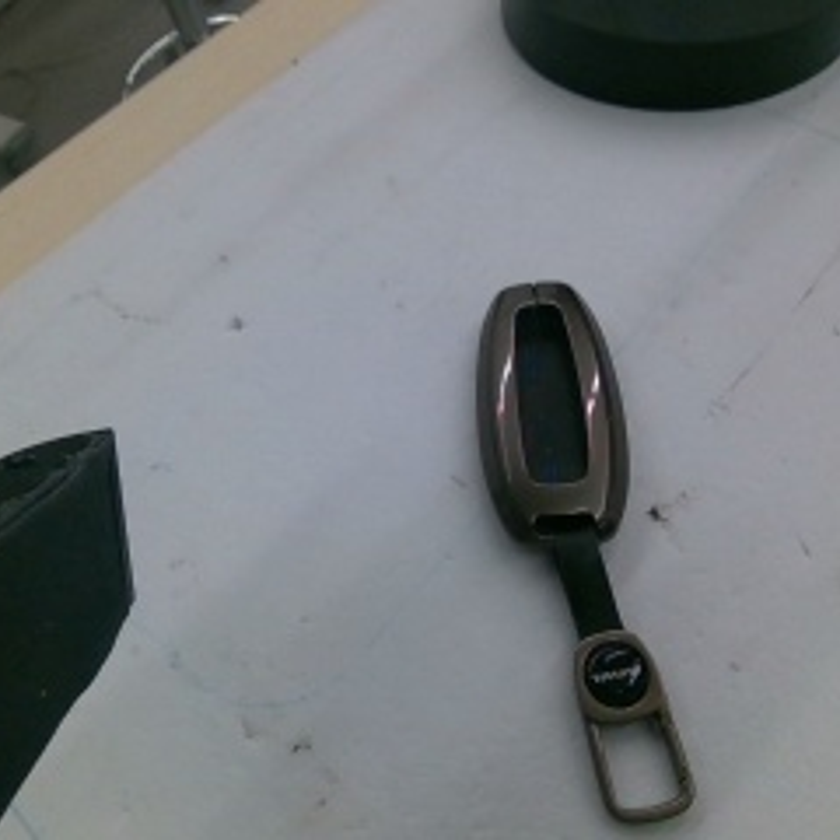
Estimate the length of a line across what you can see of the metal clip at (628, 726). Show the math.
Real span ≈ 2.0 cm
Edges: (590, 736), (668, 717)
Span in the image = √((668 − 590)² + (736 − 717)²) = 80 px
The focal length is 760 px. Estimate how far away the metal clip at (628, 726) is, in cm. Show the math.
Distance from the camera = focal length × real span / span in the image = 760 × 2.0 / 80 = 19.0 cm
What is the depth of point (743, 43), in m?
0.272
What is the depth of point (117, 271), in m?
0.297
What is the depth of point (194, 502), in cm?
24.0
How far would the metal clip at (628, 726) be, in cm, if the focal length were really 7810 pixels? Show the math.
Distance from the camera = focal length × real span / span in the image = 7810 × 2.0 / 80 = 195.2 cm
